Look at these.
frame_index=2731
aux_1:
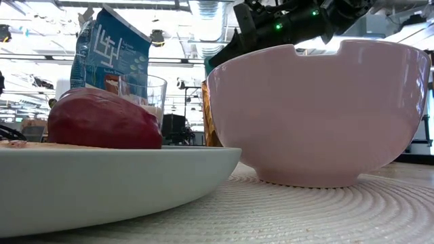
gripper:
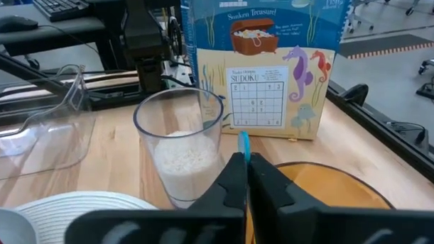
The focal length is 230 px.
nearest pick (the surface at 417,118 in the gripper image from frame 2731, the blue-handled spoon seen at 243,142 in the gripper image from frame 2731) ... The blue-handled spoon seen at 243,142 in the gripper image from frame 2731.
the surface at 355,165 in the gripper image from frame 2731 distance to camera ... 36.7 cm.
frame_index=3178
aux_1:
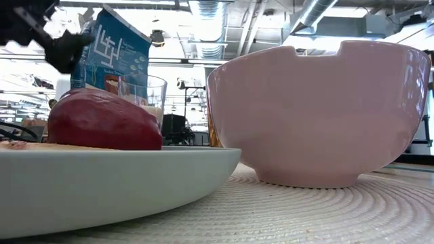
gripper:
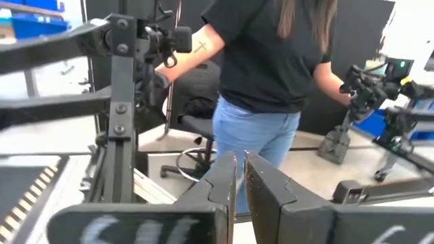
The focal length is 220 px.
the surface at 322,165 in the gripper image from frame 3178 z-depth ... 266.6 cm.
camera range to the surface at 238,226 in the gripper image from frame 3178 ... 38.9 cm.
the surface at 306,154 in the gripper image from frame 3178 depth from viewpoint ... 288.5 cm.
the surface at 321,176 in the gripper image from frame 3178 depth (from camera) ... 243.1 cm.
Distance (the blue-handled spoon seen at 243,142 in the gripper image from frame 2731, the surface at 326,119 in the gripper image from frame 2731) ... 42.5 cm.
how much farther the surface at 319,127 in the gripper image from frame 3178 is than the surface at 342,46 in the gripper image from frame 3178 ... 65.7 cm.
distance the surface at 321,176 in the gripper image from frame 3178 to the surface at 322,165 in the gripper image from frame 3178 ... 27.6 cm.
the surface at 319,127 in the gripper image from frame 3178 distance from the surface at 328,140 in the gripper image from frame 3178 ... 35.3 cm.
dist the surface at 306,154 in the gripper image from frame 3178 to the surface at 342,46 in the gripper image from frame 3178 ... 139.9 cm.
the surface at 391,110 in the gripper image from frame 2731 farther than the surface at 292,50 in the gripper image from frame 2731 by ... 172.1 cm.
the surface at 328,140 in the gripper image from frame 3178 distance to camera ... 298.2 cm.
